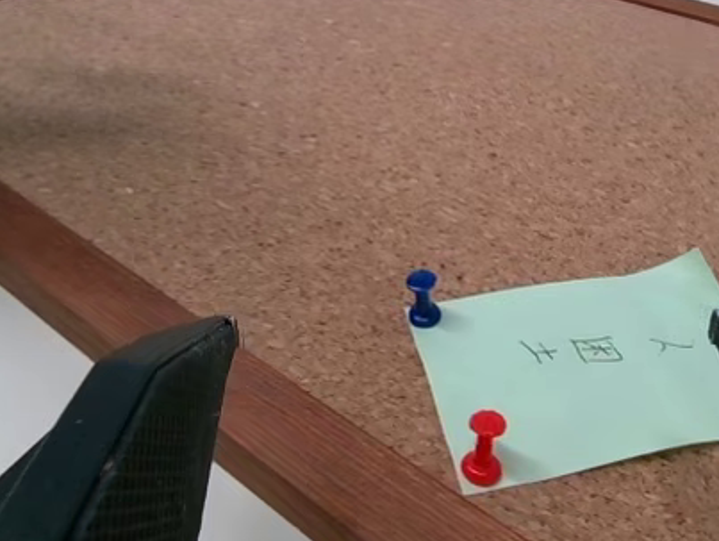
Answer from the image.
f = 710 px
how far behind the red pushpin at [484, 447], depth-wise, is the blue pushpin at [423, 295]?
About 2.8 centimeters further away.
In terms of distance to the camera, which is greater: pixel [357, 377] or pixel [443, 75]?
I think pixel [443, 75].
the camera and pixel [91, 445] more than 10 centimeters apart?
Nope
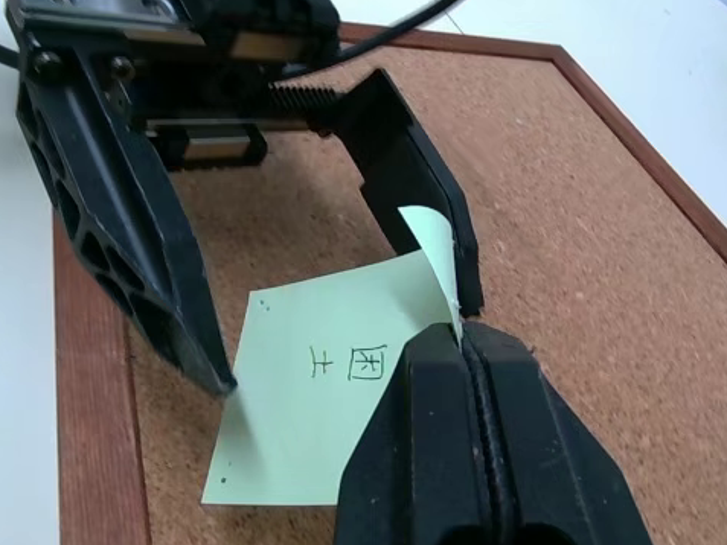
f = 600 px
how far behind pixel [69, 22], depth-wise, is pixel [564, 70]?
About 23.9 centimeters further away.
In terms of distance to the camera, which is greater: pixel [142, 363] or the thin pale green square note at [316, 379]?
I think pixel [142, 363].
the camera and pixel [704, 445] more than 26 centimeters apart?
Nope
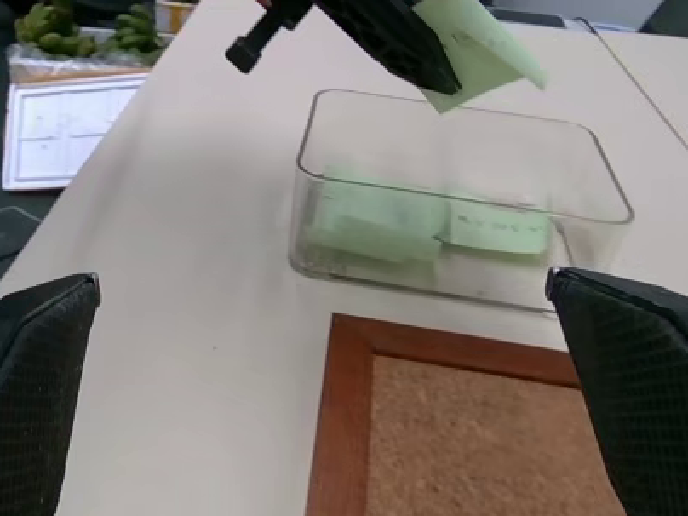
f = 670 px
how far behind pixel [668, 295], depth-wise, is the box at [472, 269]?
About 25.5 centimeters further away.
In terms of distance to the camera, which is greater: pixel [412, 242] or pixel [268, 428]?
I think pixel [412, 242].
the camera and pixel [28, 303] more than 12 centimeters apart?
Nope
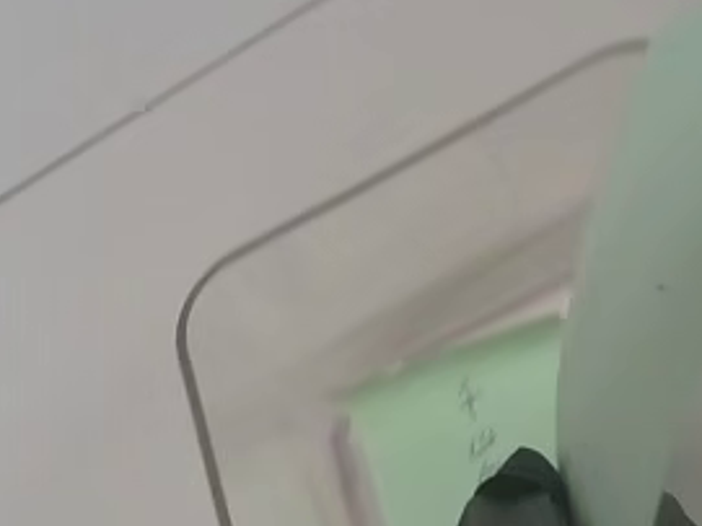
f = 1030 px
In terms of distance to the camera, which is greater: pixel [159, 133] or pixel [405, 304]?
I think pixel [159, 133].
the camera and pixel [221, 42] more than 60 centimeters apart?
Nope
